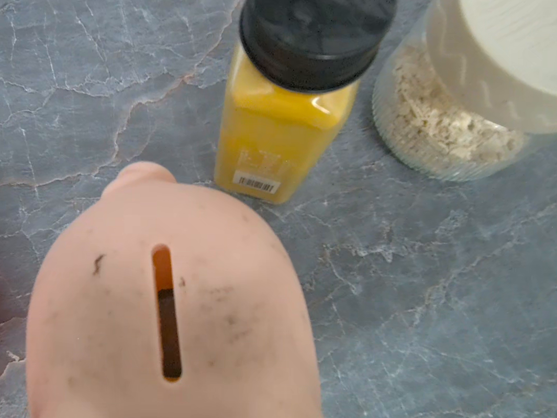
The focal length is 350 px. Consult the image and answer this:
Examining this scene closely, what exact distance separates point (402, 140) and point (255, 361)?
6.40 inches

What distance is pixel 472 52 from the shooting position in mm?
164

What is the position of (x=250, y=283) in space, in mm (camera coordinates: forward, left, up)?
(85, 7, -17)

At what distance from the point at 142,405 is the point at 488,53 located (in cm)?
16.5

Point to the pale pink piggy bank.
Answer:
(100, 345)

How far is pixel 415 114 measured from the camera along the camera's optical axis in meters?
0.200

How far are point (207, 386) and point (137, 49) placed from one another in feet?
0.685

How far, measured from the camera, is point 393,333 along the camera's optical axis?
0.200 metres

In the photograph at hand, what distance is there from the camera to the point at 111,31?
0.715 feet

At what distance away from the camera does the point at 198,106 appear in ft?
0.704

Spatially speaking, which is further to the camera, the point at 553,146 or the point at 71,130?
the point at 553,146

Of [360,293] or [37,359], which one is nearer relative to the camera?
[37,359]

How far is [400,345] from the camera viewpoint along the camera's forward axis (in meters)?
0.199

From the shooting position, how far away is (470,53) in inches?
6.49

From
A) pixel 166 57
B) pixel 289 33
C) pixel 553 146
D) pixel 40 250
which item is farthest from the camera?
pixel 553 146

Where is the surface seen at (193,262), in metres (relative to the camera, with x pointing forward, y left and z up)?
(0.081, 0.020, -0.012)

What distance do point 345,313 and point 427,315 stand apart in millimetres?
42

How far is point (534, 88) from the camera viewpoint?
0.529ft
